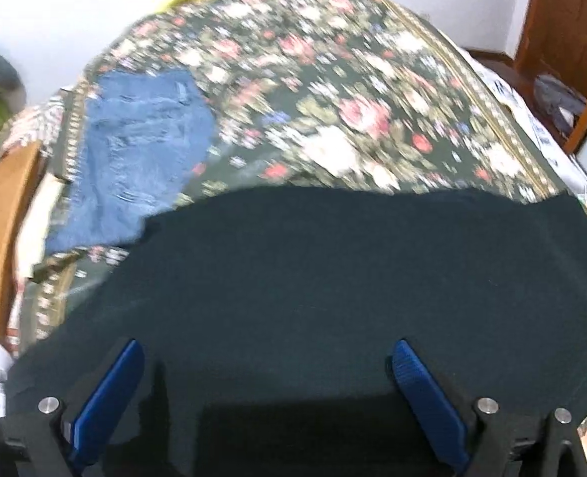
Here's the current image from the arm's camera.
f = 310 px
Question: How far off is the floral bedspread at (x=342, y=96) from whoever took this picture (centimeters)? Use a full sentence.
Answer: The floral bedspread at (x=342, y=96) is at a depth of 30.7 centimeters.

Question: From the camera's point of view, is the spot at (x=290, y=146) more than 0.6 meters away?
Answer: no

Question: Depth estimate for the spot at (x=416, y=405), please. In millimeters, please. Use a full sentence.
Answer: Relative to the camera, the spot at (x=416, y=405) sits at a depth of 86 millimeters.

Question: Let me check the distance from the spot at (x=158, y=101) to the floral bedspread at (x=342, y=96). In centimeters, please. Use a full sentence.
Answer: The distance of the spot at (x=158, y=101) from the floral bedspread at (x=342, y=96) is about 29.6 centimeters.

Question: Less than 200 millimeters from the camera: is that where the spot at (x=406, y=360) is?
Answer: yes

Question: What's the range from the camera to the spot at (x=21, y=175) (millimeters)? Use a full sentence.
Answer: Relative to the camera, the spot at (x=21, y=175) sits at a depth of 421 millimeters.

